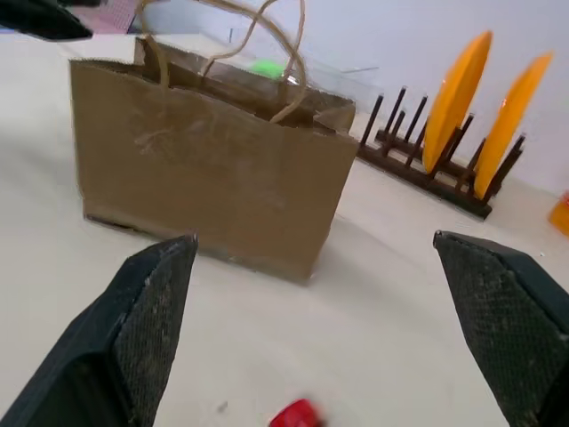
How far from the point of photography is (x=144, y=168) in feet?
0.832

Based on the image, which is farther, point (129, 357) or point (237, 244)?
point (237, 244)

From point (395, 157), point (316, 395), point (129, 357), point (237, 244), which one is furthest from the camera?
point (395, 157)

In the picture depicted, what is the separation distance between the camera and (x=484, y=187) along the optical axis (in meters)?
0.449

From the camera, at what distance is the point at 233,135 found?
233 millimetres

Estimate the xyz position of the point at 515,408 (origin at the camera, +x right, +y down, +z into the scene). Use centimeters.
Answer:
(4.7, 3.9, 6.9)

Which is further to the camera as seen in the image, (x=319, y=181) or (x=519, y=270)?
(x=319, y=181)

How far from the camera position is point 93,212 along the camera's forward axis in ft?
0.912

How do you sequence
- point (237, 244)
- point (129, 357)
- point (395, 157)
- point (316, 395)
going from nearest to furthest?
point (129, 357), point (316, 395), point (237, 244), point (395, 157)

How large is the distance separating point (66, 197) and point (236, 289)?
17.2cm

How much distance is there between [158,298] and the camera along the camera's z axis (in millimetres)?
74

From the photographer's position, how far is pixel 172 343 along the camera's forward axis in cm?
8.2

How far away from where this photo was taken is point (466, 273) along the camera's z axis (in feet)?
0.282

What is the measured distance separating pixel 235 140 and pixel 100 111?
95mm

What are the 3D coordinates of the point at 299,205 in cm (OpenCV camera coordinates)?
(1.3, -0.6, 25.3)

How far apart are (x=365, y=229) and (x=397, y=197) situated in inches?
4.42

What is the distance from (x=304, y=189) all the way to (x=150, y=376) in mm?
189

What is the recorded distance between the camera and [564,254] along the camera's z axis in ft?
1.404

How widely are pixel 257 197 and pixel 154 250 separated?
175mm

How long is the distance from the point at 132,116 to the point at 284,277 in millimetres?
167

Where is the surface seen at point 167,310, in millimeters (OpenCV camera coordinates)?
(-26, 22, 79)

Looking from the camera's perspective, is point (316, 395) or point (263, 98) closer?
point (316, 395)

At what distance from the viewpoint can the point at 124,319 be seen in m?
0.061
